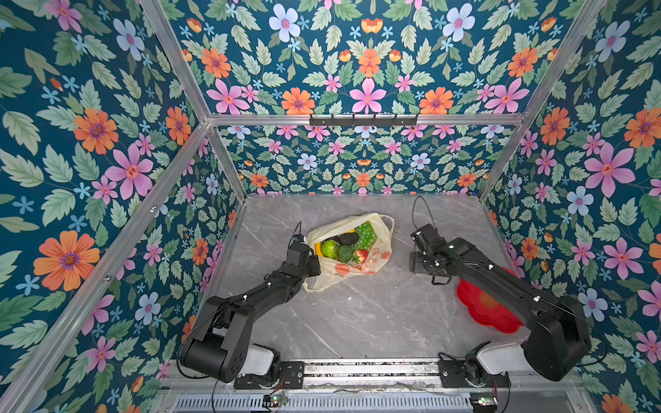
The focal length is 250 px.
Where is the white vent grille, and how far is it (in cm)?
(186, 403), 71.5 cm
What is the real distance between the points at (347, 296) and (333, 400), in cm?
31.0
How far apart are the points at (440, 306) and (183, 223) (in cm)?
93.6
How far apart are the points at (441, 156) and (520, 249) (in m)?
0.493
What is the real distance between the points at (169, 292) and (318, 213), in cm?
61.6
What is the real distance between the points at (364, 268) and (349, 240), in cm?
13.1
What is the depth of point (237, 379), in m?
0.749
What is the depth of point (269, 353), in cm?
64.2
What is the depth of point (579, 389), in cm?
73.5
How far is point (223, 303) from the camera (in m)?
0.484
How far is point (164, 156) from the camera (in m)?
0.767
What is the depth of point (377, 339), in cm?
82.4
